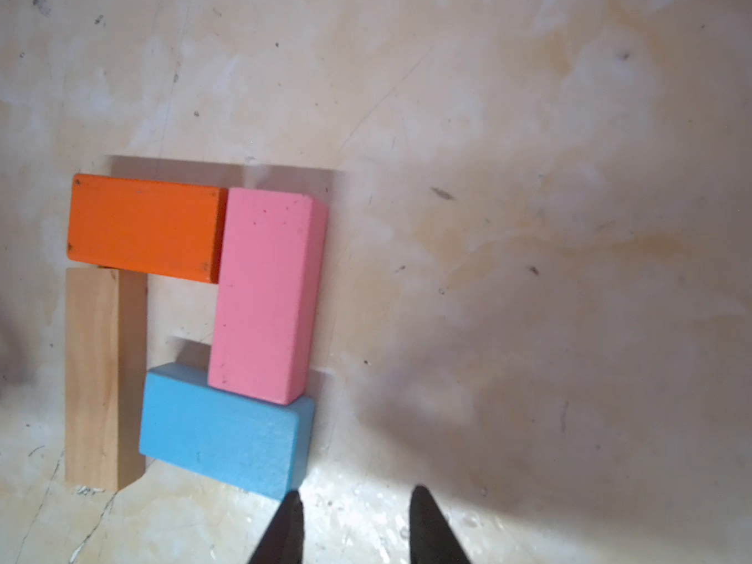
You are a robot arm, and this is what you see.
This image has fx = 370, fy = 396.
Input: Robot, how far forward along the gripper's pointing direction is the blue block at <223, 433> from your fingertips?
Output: 2.8 centimetres
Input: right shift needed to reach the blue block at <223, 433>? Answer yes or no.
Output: No
